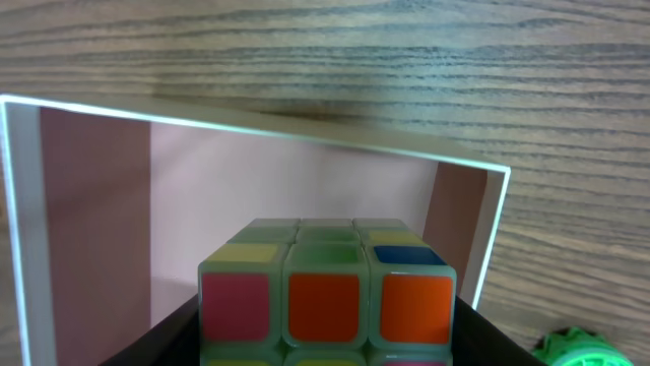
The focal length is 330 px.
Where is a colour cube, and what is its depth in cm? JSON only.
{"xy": [411, 276], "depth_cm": 6.8}
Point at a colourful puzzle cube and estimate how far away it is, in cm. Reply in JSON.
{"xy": [326, 288], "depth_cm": 6.8}
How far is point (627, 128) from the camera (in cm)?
18.3
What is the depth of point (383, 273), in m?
0.068
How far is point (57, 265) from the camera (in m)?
0.152
